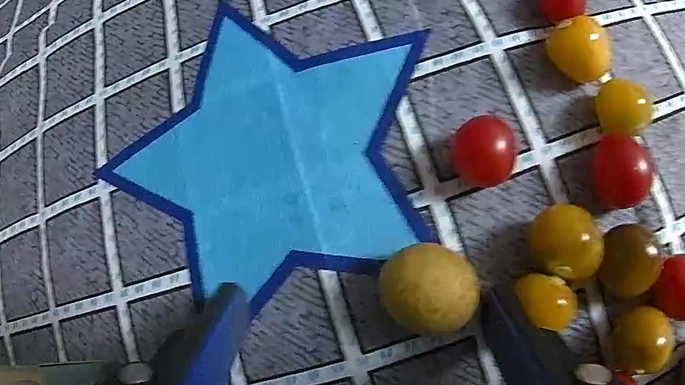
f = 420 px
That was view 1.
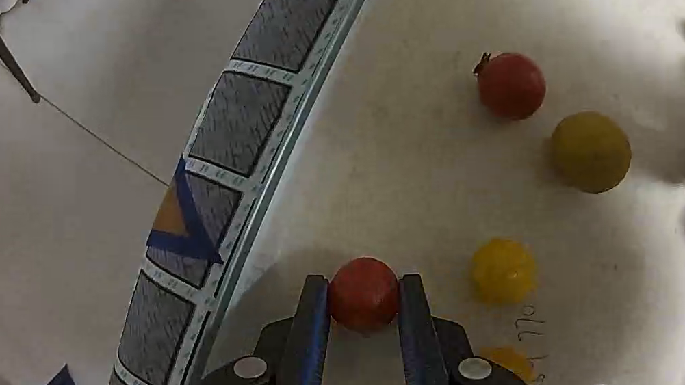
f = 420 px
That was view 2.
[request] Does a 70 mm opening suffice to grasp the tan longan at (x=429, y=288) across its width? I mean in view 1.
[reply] Yes
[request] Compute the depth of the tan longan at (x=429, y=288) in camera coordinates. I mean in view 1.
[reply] Approximately 100 mm
